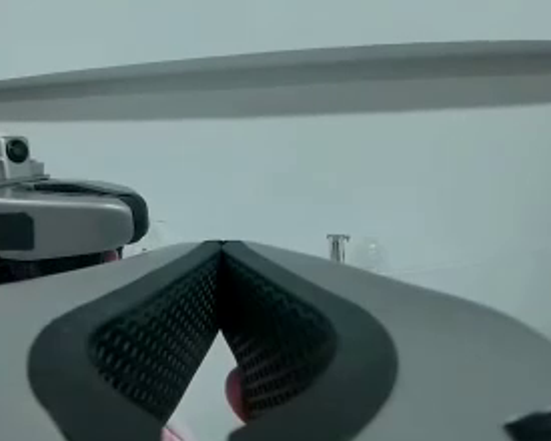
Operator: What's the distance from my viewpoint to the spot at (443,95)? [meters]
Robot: Roughly 0.829 meters.
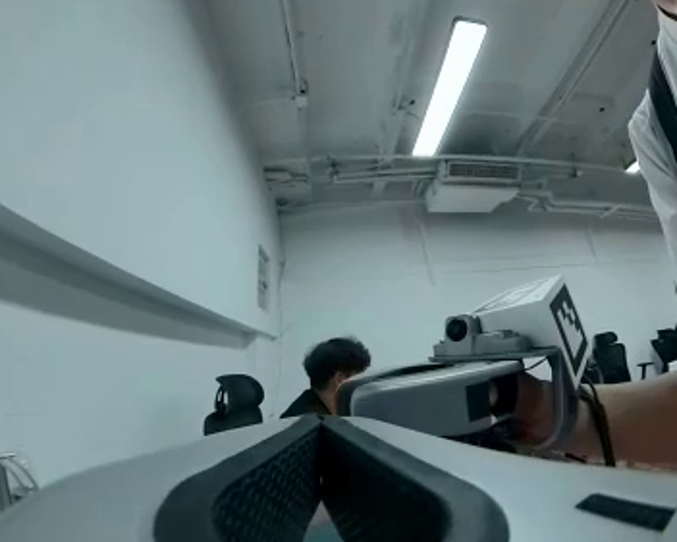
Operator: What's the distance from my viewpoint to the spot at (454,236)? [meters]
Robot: Roughly 3.417 meters.
